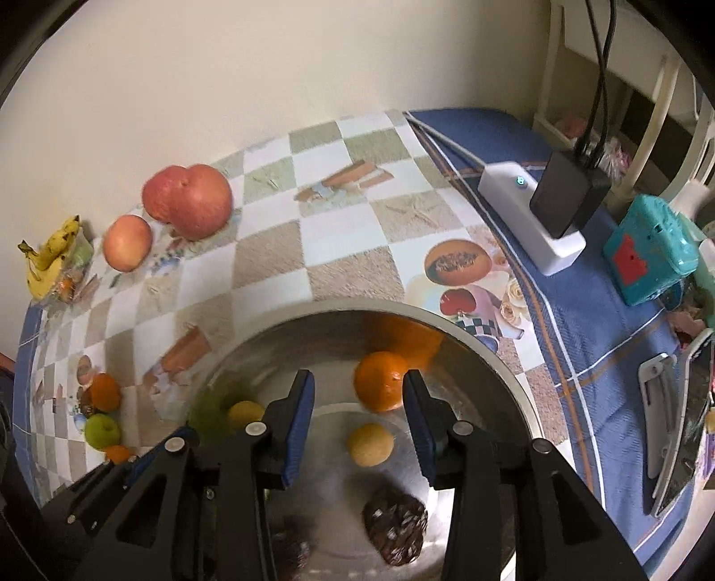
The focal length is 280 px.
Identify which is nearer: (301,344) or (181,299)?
(301,344)

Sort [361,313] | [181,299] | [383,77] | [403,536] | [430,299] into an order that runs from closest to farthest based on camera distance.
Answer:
[403,536], [361,313], [430,299], [181,299], [383,77]

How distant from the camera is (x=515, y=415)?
12.8 cm

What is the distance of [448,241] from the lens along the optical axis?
0.200m

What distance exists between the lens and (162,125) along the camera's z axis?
0.808 feet

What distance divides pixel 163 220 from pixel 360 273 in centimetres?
27.2

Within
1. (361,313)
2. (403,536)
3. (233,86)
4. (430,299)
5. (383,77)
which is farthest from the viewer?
(383,77)

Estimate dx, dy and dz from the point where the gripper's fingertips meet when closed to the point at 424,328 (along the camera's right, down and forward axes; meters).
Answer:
(0.039, -0.024, 0.028)

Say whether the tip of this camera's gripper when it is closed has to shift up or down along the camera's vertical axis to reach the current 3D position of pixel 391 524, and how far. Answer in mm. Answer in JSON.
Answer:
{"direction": "down", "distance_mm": 77}

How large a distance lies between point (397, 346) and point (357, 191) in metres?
0.163

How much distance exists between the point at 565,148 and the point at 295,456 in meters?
0.470

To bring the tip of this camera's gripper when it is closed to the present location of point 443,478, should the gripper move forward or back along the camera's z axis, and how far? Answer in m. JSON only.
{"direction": "back", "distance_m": 0.066}

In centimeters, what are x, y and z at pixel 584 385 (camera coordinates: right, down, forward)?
(16.3, 5.6, 14.0)

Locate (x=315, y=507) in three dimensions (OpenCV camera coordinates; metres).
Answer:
(-0.027, 0.132, 0.144)

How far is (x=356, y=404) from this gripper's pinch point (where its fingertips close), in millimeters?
50

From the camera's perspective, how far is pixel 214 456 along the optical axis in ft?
0.219

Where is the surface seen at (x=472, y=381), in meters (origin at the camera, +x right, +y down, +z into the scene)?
(0.069, 0.045, 0.149)

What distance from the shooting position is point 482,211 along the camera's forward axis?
225 millimetres

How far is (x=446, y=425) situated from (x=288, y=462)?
0.049 meters

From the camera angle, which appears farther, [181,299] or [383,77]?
[383,77]

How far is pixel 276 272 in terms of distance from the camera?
0.212 meters

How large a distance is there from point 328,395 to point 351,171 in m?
0.225

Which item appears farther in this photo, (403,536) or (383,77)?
(383,77)

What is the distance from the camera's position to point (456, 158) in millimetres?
262

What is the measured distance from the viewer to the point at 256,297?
0.206 meters

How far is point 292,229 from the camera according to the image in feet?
0.762

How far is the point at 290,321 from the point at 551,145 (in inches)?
16.84
